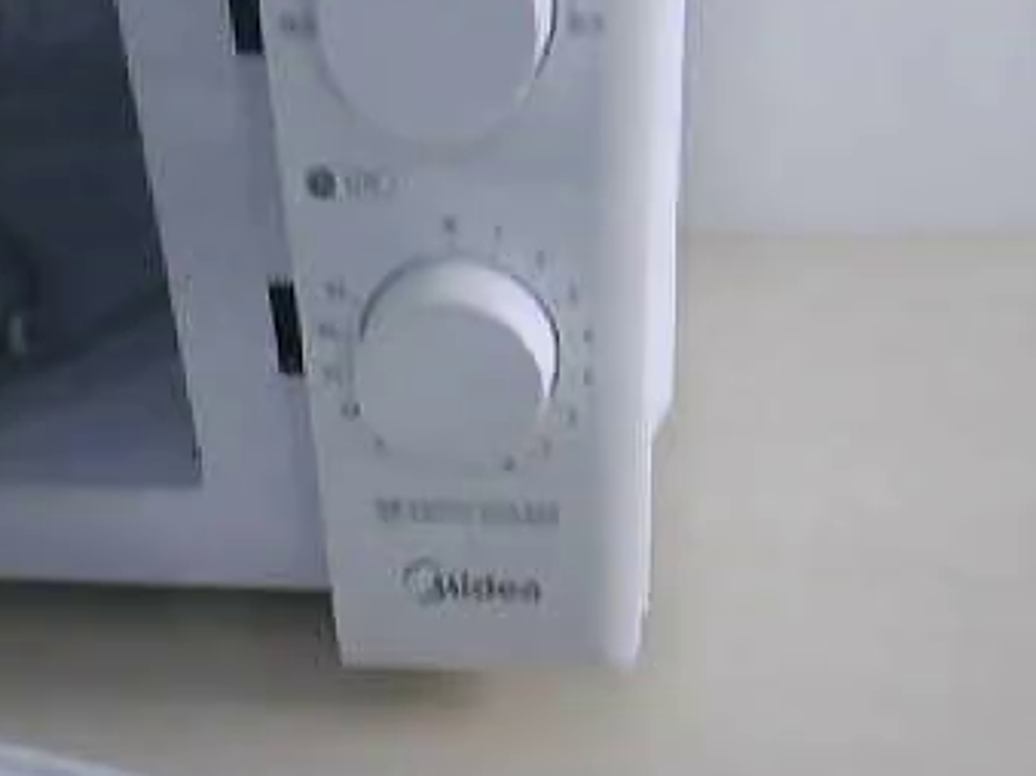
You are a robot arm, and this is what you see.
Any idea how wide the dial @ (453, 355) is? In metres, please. Approximately 0.043 metres.
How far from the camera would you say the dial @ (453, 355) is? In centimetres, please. Approximately 33.2 centimetres.
